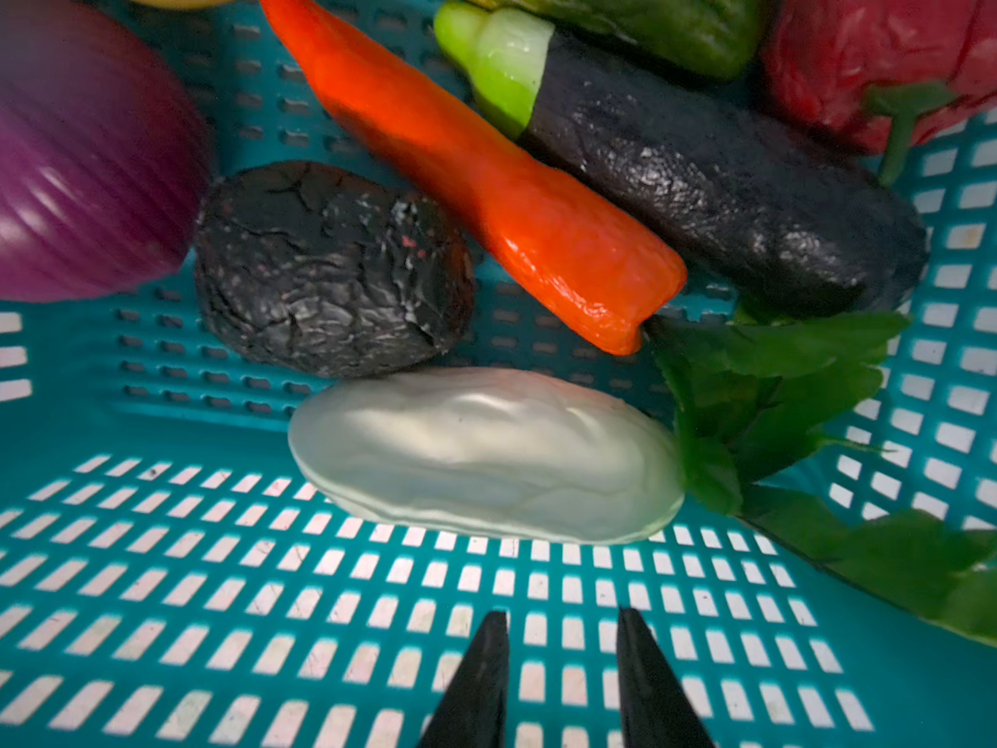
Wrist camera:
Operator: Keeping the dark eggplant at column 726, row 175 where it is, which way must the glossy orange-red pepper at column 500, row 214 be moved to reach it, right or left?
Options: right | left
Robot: right
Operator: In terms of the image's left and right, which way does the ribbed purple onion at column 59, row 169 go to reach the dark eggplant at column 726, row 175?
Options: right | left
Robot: right
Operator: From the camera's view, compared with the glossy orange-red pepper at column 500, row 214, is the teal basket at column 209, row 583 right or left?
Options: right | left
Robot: left
